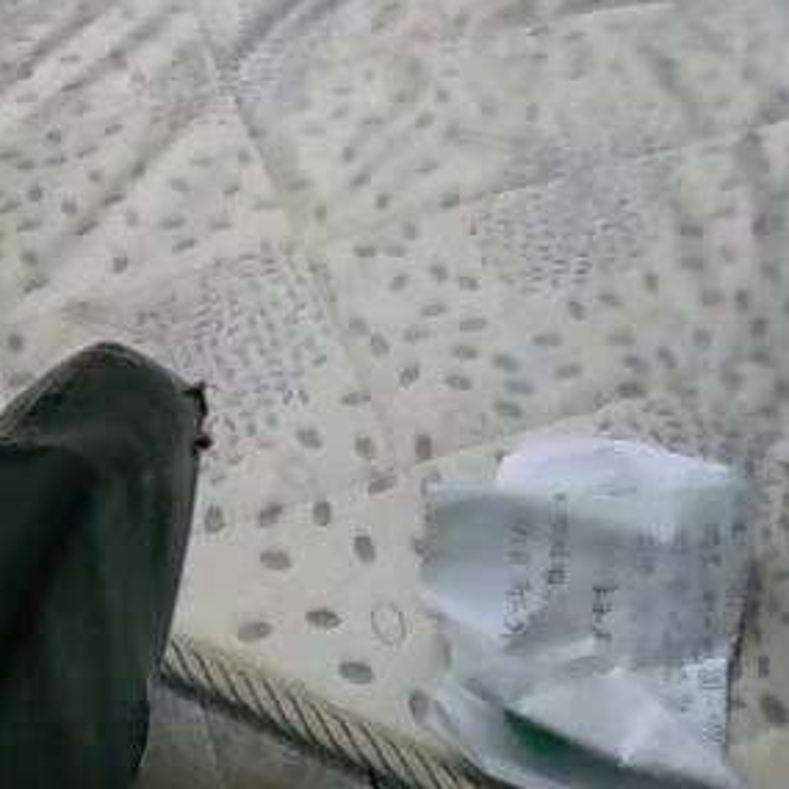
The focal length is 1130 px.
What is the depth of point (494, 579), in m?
0.26
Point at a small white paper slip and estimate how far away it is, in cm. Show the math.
Location: (585, 582)
Edges: (444, 633), (735, 633)
Size in pixels = 735 - 444 = 291 px
Actual size ≈ 6.9 cm
Depth = focal length * actual size / size in pixels = 1130 * 6.9 / 291 = 26.8 cm
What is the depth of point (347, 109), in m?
0.42
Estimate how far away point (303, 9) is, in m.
0.47
